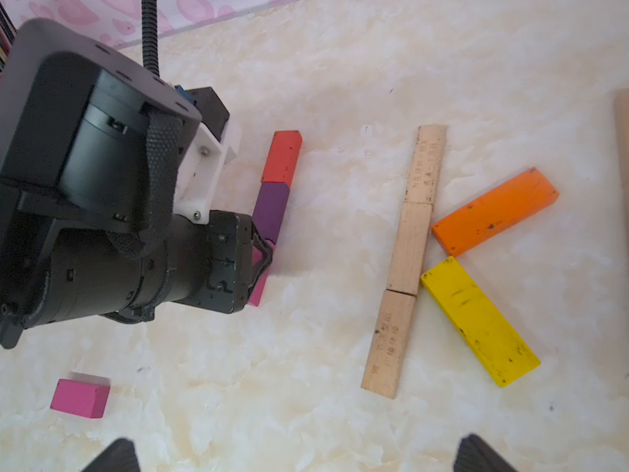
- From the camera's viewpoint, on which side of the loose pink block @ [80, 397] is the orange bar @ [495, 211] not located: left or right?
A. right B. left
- B.
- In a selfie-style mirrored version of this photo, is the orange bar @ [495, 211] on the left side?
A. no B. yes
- B.
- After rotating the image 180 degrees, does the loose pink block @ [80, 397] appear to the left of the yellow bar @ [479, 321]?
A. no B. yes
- A.
